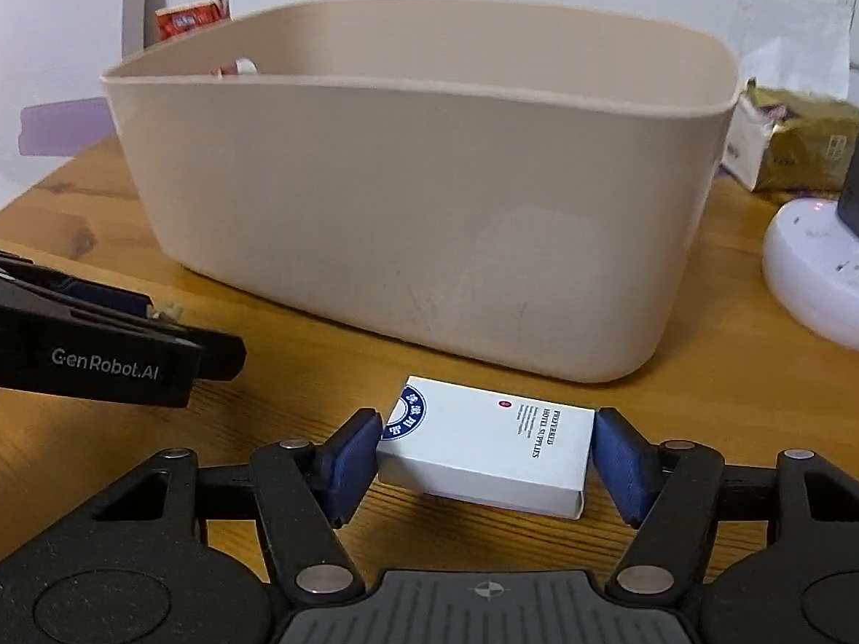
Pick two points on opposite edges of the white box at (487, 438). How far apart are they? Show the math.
Real span ≈ 2.8 cm
Opposite edges: (475, 502), (496, 393)
Apparent span = sqrt((496 - 475)^2 + (502 - 393)^2) = 111 px
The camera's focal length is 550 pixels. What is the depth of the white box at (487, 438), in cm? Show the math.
Depth = focal length * real span / apparent span = 550 * 2.8 / 111 = 13.9 cm
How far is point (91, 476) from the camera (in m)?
0.167
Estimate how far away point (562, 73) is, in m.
0.318
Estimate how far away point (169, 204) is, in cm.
22.7
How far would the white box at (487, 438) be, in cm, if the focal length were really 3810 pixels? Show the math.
Depth = focal length * real span / apparent span = 3810 * 2.8 / 111 = 96.1 cm
